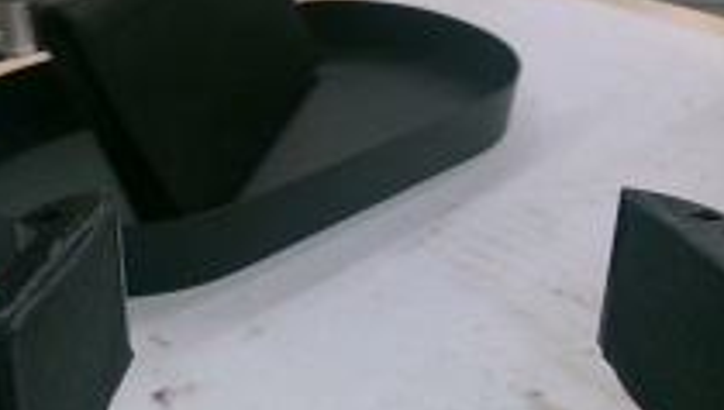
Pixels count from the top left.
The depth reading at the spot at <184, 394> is 22 centimeters.
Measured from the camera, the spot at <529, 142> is 38 centimeters away.
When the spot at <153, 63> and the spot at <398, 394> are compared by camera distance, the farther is the spot at <153, 63>.
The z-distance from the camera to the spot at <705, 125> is 41 centimeters.
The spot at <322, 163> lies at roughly 34 centimeters from the camera.
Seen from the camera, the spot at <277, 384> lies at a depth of 22 centimeters.
